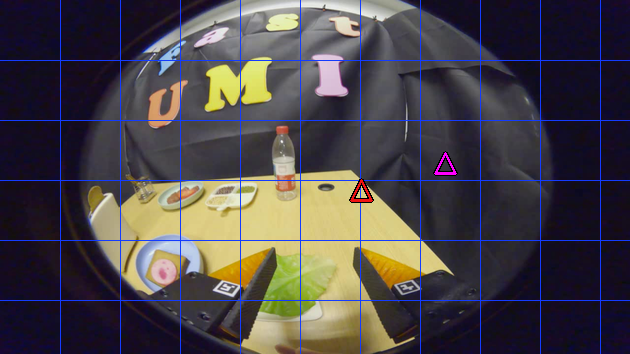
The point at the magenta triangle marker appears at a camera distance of 53.2 cm.
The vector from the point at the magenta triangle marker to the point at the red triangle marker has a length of 42.9 cm.
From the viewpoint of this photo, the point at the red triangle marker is 53.0 cm away.
